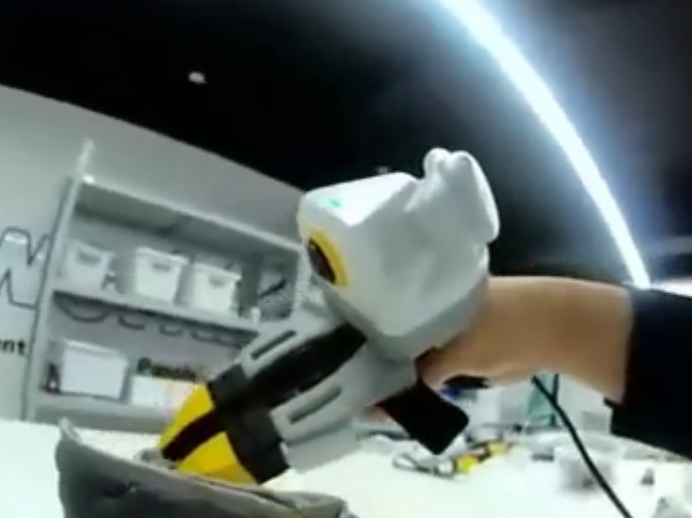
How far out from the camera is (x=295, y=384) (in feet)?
0.68

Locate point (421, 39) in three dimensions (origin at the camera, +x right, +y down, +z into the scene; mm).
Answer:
(504, -1461, 2556)

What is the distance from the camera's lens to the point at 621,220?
3429 millimetres

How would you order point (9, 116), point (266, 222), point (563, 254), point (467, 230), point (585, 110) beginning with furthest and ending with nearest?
point (563, 254) > point (266, 222) > point (585, 110) > point (9, 116) > point (467, 230)

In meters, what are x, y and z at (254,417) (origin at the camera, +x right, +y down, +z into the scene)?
(-0.045, 0.077, 0.197)

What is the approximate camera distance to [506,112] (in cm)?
306.0

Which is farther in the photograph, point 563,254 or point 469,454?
point 563,254

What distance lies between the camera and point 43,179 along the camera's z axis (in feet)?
7.48

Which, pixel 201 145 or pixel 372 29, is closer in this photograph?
pixel 372 29

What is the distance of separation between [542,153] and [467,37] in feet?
4.53

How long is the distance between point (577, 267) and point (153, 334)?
16.388 ft

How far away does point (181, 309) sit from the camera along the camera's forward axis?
2.15m

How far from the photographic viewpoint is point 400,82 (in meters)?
2.94

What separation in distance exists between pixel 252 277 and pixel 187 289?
996 mm

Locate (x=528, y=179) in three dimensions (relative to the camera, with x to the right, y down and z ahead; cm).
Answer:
(170.9, -79.8, 377.5)

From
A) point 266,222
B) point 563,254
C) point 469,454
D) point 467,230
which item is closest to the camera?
point 467,230

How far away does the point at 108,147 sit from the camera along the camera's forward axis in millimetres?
2662

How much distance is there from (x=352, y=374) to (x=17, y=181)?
2.91 m

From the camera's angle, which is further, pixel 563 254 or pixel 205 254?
pixel 563 254

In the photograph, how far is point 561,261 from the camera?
5032 mm

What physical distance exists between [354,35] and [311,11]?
1.087ft

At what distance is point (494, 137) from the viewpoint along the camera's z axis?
3351mm

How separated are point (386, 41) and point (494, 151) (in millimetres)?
1433
